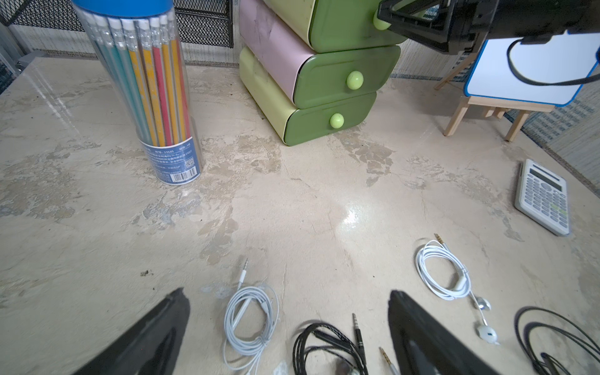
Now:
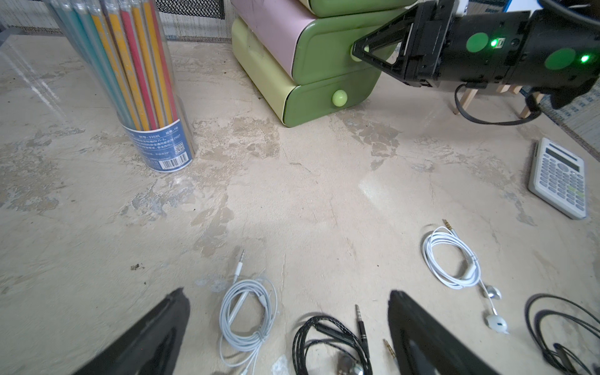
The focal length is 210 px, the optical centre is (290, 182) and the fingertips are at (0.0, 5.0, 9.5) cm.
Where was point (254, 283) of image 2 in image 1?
[257, 290]
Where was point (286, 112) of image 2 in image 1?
[287, 132]
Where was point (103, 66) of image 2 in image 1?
[132, 91]
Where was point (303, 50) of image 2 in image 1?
[304, 79]
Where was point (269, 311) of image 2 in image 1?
[271, 318]
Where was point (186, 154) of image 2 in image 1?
[195, 169]
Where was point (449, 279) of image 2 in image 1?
[441, 290]
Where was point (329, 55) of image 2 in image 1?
[327, 83]
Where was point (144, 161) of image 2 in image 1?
[156, 174]
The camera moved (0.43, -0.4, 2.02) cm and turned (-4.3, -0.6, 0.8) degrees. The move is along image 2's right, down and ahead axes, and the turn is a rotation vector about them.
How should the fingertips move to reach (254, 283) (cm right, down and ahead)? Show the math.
In image 1: (257, 290)
Lens distortion: small
Corrected for the turn = (257, 290) rotated by (4.3, 0.6, -0.8) degrees = (262, 271)
Parallax in y = 271 - 283 = -12 px
Pixels from centre = 271 - 182 = 89 px
Depth = (focal length · move down - pixels from centre · move ahead) / parallax = (210 · (-0.4) - 89 · 2.02) / (-12) = (-84 - 179.78) / (-12) = -263.78 / (-12) = 22.0 cm
Right of the camera ≈ -3.7 cm
Down from the camera ≈ 9.9 cm
Offset = (right, down, depth) - fingertips = (-3.7, 9.9, 22.0) - (0.0, 5.0, 9.5) = (-3.7, 4.9, 12.5) cm
Between the fingers? no
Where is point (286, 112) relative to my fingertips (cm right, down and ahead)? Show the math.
In image 1: (287, 132)
Lens distortion: small
Corrected for the turn = (287, 132) rotated by (4.3, 0.6, -0.8) degrees = (288, 115)
Parallax in y = 115 - 112 = 3 px, too small to triangulate
Depth ≈ 31.2 cm
Right of the camera ≈ -0.6 cm
Down from the camera ≈ -9.7 cm
Offset = (right, down, depth) - fingertips = (-0.6, -9.7, 31.2) - (0.0, 5.0, 9.5) = (-0.6, -14.7, 21.7) cm
Between the fingers? no
